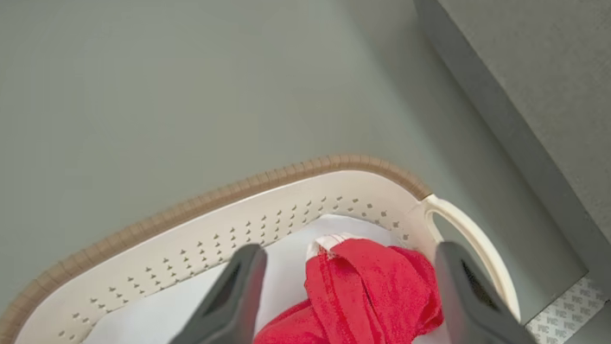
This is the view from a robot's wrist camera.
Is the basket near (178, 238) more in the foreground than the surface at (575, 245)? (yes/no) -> yes
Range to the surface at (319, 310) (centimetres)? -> 27 cm
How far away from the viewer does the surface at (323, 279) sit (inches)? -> 11 in
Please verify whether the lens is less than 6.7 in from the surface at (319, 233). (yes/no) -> no
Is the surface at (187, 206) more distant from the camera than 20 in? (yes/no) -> no
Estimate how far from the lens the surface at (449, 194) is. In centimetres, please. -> 48 cm
